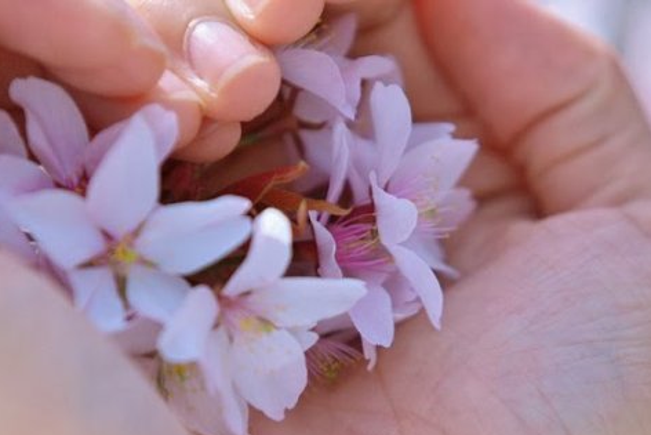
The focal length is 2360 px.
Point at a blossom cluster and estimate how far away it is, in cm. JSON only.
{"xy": [225, 224], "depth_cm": 37.0}
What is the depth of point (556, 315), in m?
0.423
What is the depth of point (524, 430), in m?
0.410
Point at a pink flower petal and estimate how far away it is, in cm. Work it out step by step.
Location: (126, 181)
Endpoints: (111, 235), (142, 120)
Span in the image = sqrt((142 - 111)**2 + (235 - 120)**2) = 119 px
Actual span ~ 1.8 cm
Distance from the camera = focal length * actual span / span in the image = 2360 * 1.8 / 119 = 35.7 cm
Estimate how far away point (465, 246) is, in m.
0.445
